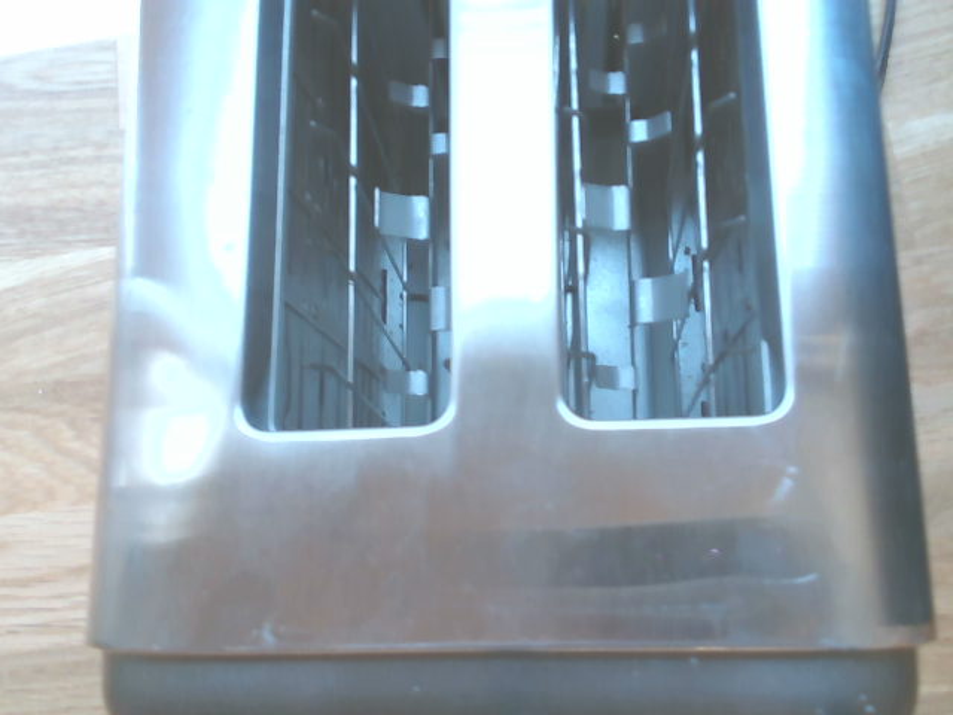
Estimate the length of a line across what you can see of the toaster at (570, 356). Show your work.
True span ≈ 13.9 cm
Edges: (113, 356), (906, 356)
Span in the image = 906 − 113 = 793 px
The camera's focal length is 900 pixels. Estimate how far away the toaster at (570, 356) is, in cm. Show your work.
Distance from the camera = focal length × true span / span in the image = 900 × 13.9 / 793 = 15.8 cm
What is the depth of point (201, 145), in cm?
17.1
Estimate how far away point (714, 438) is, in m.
0.149
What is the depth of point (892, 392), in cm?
15.1
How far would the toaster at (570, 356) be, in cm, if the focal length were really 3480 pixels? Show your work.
Distance from the camera = focal length × true span / span in the image = 3480 × 13.9 / 793 = 61.0 cm
